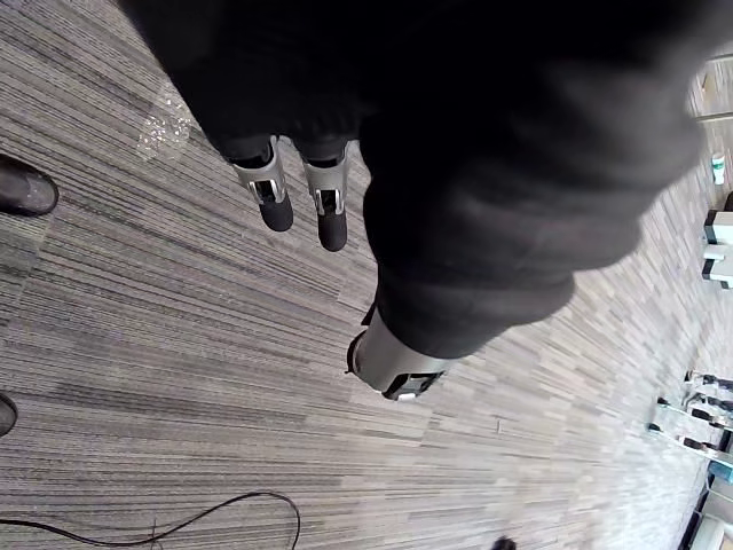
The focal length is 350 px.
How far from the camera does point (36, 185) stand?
17.97 inches

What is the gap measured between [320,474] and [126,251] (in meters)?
0.630

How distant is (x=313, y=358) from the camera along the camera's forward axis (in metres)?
0.748

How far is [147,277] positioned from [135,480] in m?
0.365

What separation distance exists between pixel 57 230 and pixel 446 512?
1234 mm

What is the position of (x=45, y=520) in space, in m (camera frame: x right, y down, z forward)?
(-0.531, 0.374, 0.544)

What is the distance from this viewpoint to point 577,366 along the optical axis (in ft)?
4.819

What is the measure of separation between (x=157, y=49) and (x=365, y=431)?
911 mm

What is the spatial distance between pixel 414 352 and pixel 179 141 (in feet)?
1.986

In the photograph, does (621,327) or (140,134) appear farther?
(621,327)

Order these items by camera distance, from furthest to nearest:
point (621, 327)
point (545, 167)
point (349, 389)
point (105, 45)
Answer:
1. point (621, 327)
2. point (349, 389)
3. point (105, 45)
4. point (545, 167)

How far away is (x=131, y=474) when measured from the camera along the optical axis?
1.990 feet

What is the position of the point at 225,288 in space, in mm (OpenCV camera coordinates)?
(-273, 2, 624)

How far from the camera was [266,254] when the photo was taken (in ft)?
2.129

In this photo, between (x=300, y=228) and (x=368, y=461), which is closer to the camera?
(x=300, y=228)

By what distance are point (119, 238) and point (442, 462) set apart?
3.293 ft

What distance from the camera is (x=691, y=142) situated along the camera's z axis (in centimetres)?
6.2

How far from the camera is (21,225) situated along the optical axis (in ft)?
1.524

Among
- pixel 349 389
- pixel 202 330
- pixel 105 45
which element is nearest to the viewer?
pixel 105 45

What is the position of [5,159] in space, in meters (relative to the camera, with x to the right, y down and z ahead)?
(-0.465, -0.160, 0.426)

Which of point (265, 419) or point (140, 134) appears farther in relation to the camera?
point (265, 419)

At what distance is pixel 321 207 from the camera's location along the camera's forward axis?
180mm

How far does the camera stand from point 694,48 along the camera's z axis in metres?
0.048
